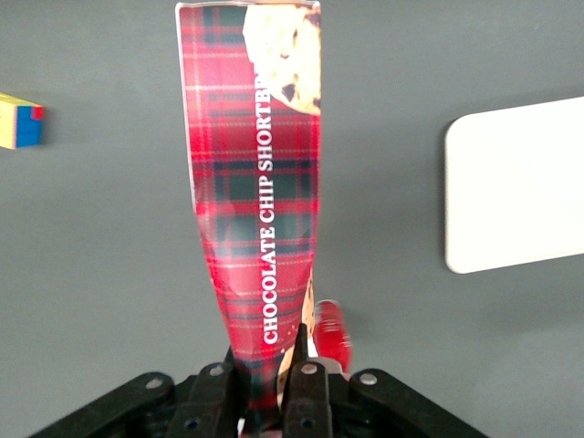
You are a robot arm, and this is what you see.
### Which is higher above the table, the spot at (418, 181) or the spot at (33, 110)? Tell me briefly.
The spot at (33, 110) is higher.

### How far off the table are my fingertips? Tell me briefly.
I'd estimate 40.4 cm.

